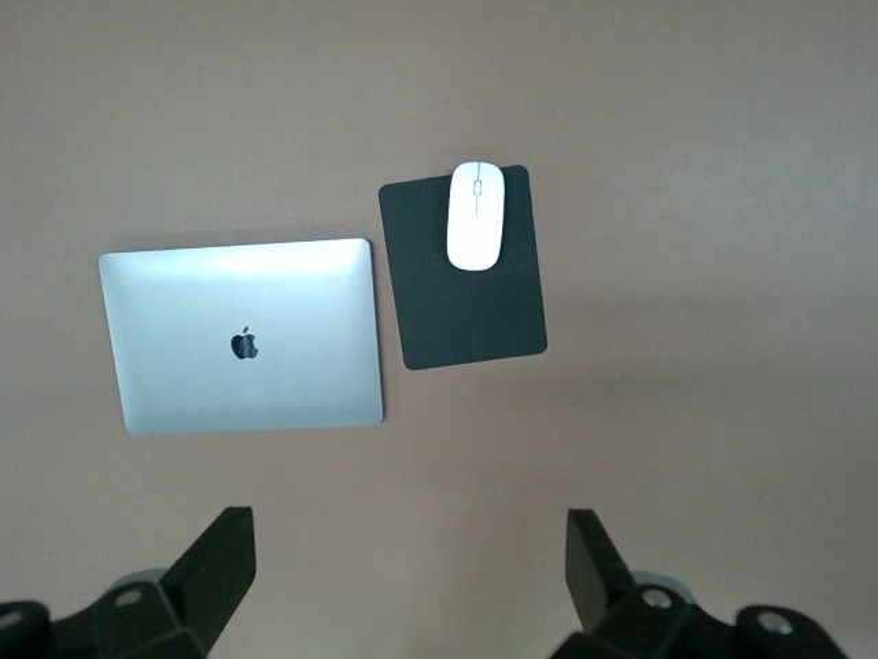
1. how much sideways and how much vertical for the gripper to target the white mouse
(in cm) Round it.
Right by 4 cm / up by 17 cm
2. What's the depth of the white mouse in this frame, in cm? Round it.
Approximately 55 cm
